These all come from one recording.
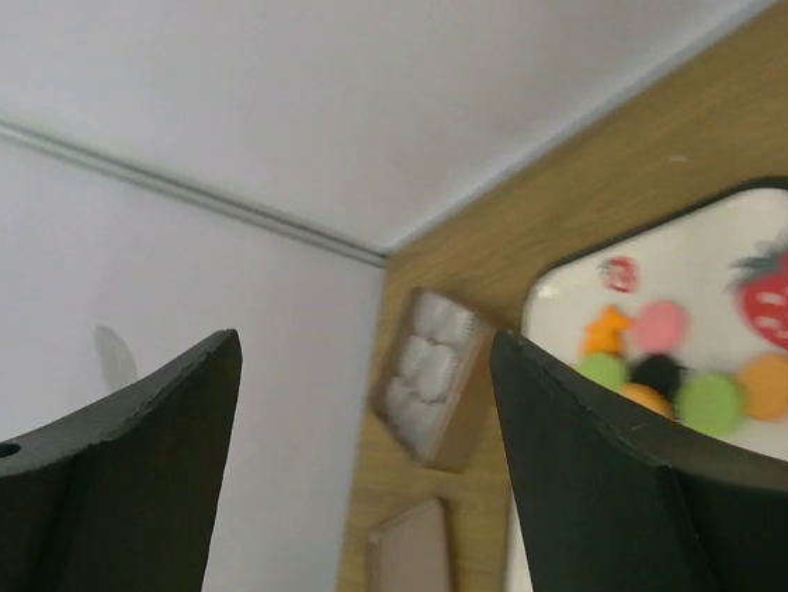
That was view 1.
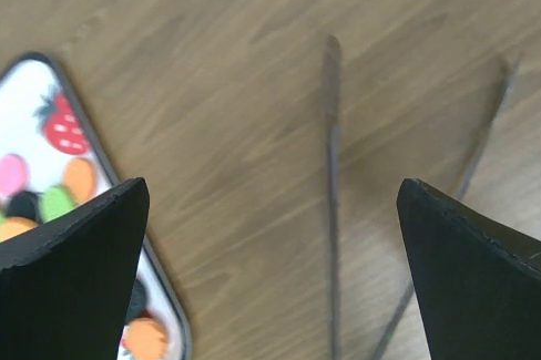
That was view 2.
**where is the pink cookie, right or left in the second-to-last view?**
Right.

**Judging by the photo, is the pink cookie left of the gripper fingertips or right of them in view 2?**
Left.

